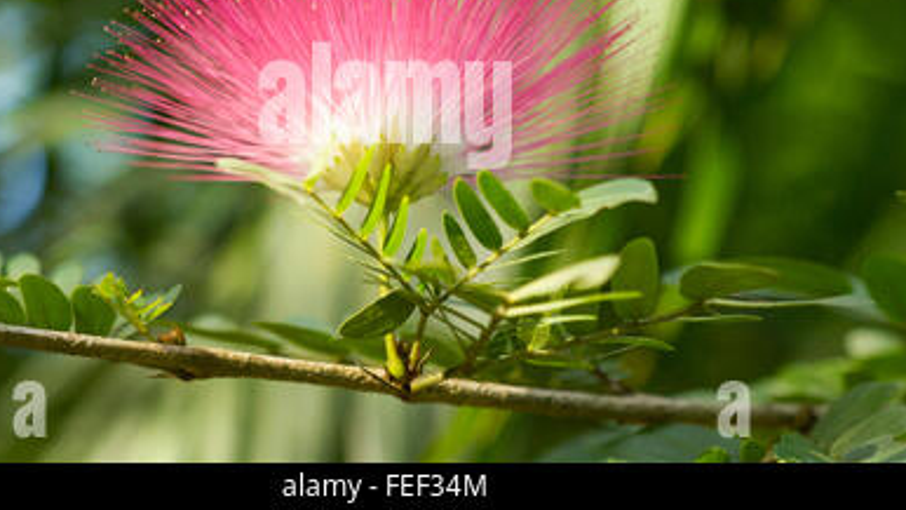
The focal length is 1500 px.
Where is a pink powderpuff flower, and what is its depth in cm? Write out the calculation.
Pixel: (369, 43)
Endpoints: (102, 57), (632, 43)
Apparent size = sqrt((632 - 102)^2 + (57 - 43)^2) = 530 px
True size ≈ 6.6 cm
Depth = focal length * true size / apparent size = 1500 * 6.6 / 530 = 18.7 cm
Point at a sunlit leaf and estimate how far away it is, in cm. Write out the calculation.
Pixel: (569, 278)
Endpoints: (510, 297), (618, 264)
Apparent size = sqrt((618 - 510)^2 + (297 - 264)^2) = 113 px
True size ≈ 1.2 cm
Depth = focal length * true size / apparent size = 1500 * 1.2 / 113 = 15.9 cm
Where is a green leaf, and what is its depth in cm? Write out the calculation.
Pixel: (592, 205)
Endpoints: (510, 247), (651, 184)
Apparent size = sqrt((651 - 510)^2 + (247 - 184)^2) = 154 px
True size ≈ 1.7 cm
Depth = focal length * true size / apparent size = 1500 * 1.7 / 154 = 16.6 cm
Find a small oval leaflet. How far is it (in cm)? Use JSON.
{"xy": [379, 316], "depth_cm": 17.8}
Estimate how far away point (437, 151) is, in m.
0.185
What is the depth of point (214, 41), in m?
0.190
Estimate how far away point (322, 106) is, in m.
0.185
